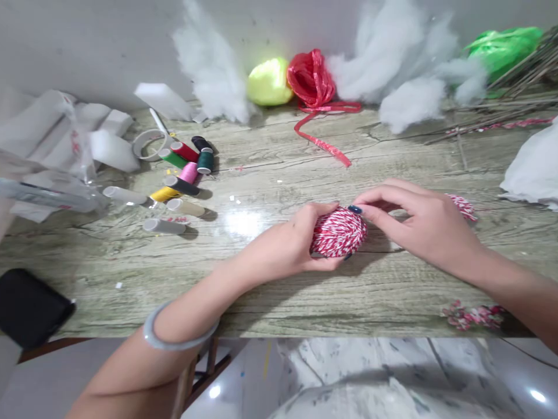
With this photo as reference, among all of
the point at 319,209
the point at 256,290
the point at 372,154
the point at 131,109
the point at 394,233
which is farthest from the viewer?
the point at 131,109

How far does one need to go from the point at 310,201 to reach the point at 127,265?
317mm

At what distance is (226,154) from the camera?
360mm

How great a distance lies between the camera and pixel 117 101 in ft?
1.534

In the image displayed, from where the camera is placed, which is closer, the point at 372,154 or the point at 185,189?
the point at 372,154

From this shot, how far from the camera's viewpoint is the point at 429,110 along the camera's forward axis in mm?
218

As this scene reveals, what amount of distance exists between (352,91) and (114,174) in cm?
49.9

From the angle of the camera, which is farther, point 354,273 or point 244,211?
point 244,211

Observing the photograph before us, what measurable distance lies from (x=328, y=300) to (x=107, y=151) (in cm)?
49.0

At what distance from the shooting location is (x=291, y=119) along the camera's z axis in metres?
0.356

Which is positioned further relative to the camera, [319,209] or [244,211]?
[244,211]

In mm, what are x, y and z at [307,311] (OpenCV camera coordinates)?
(37, 167, 224)

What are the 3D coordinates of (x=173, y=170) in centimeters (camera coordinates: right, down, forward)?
(-19.8, -9.7, 37.7)

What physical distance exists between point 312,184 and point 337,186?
0.134ft

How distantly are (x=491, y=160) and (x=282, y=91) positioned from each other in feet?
1.223

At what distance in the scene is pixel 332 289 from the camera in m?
0.225

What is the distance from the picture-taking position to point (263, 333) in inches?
9.07

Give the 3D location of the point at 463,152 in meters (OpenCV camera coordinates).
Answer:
(0.281, -0.114, 0.240)

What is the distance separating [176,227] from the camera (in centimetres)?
32.4

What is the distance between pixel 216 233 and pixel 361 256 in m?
0.219

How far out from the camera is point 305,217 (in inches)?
7.09

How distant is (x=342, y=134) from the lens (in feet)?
1.027

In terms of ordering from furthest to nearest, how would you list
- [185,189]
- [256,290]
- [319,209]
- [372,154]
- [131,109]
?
[131,109] → [185,189] → [372,154] → [256,290] → [319,209]
